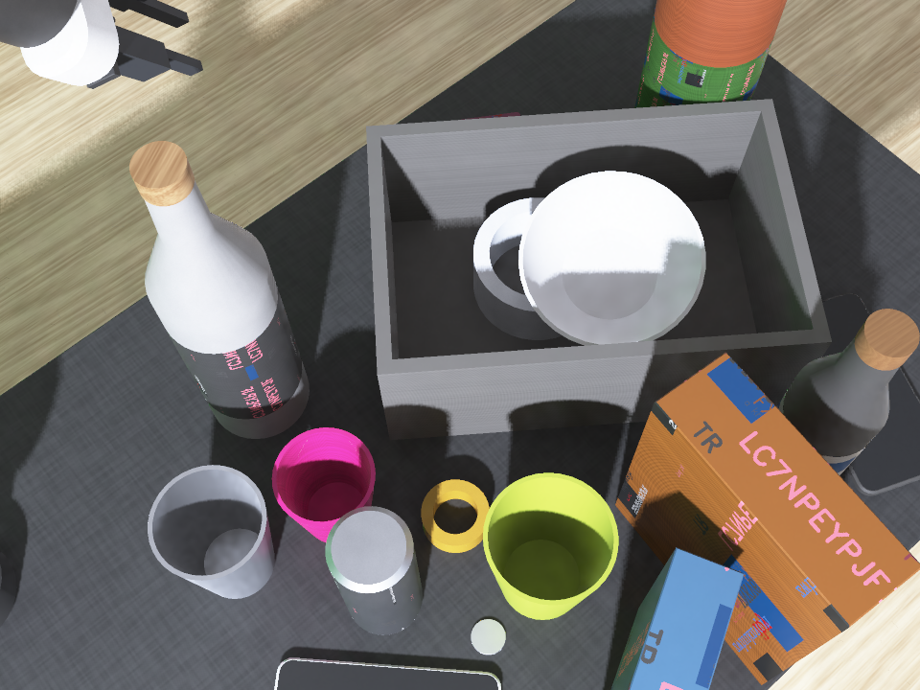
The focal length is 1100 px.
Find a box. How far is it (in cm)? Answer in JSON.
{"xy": [759, 517], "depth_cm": 59.5}
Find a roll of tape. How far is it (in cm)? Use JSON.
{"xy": [448, 494], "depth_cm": 79.1}
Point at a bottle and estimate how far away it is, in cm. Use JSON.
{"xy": [851, 388], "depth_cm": 64.0}
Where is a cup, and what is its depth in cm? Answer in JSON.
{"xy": [549, 543], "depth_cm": 78.5}
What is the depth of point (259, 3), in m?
1.81
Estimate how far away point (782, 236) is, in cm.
77.8
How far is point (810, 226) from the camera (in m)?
0.90
